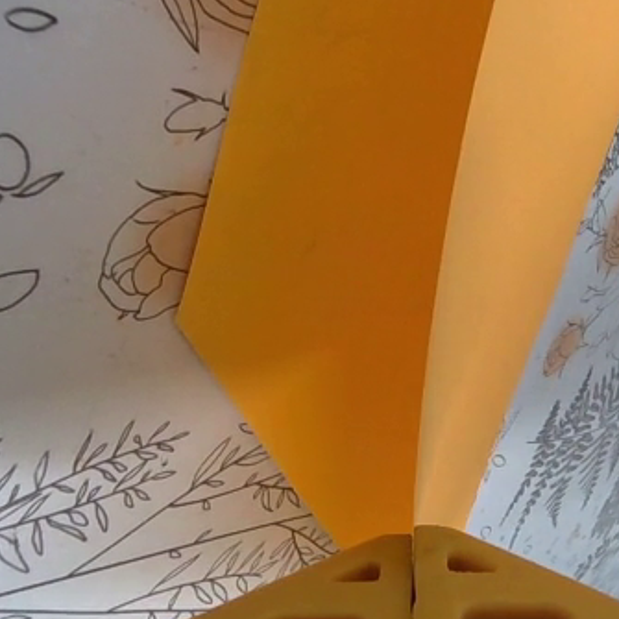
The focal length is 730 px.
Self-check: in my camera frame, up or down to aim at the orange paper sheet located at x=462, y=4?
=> up
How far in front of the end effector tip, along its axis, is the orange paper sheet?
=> 11mm
